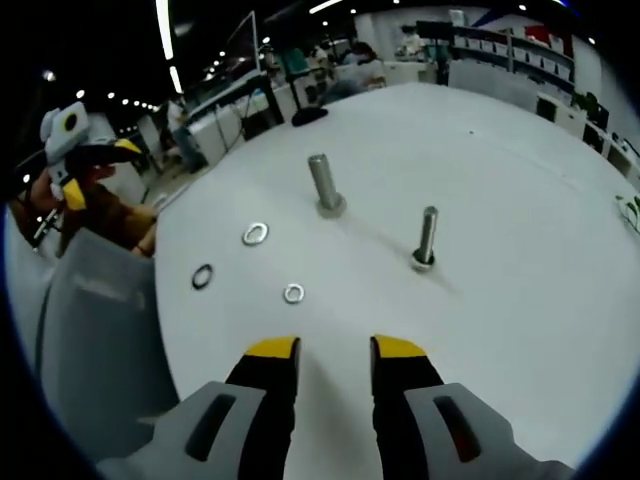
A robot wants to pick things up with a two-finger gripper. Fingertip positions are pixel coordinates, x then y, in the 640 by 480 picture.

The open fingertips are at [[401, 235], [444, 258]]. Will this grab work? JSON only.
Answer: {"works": true}

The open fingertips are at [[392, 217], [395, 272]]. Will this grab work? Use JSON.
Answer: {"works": false, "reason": "misses"}

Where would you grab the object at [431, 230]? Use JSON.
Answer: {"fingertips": [[395, 228], [457, 255]]}

